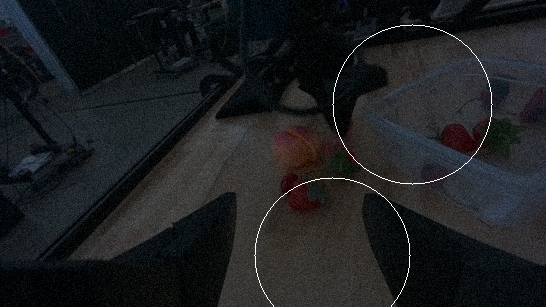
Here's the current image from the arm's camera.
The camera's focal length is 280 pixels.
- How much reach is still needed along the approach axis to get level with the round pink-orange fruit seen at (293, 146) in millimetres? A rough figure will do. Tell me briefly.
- About 221 mm, forward only.
